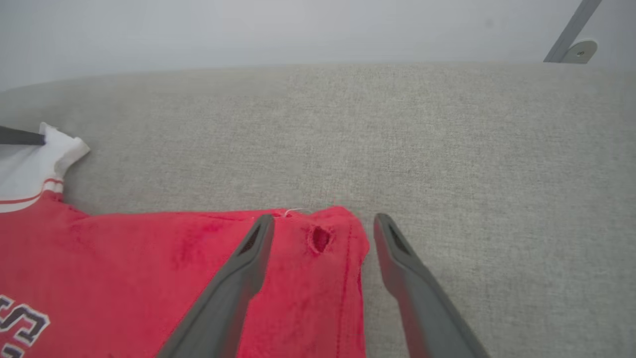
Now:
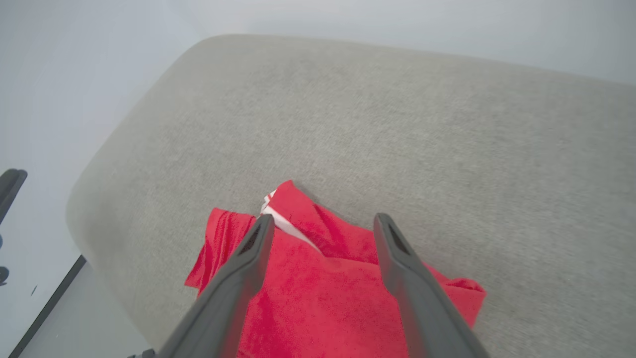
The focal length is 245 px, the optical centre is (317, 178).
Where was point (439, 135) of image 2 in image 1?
[223, 157]
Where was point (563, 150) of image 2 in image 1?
[345, 141]
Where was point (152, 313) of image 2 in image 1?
out of view
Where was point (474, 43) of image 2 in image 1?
[287, 50]
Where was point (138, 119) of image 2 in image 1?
out of view
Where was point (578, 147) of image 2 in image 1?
[360, 134]
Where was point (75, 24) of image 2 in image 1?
out of view
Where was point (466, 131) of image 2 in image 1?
[251, 145]
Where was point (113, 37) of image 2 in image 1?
out of view
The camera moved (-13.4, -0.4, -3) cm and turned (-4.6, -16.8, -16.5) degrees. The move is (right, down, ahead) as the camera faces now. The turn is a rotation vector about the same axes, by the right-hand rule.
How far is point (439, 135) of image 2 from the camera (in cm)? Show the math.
Match in image 1: (223, 157)
Lens distortion: small
With the camera's turn undone = (223, 157) rotated by (4.6, 16.8, 16.5) degrees = (309, 124)
Shift in x = 309 - 439 = -130 px
Pixels from centre = 309 - 317 = -8 px
Depth = (focal length * move right - pixels from centre * move ahead) / shift = (245 * (-13.4) - (-8) * (-3)) / (-130) = (-3283 - 24) / (-130) = -3307 / (-130) = 25.4 cm
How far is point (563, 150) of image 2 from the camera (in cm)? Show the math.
Match in image 1: (345, 141)
Lens distortion: too large to triangulate
Estimated depth ~ 21.4 cm
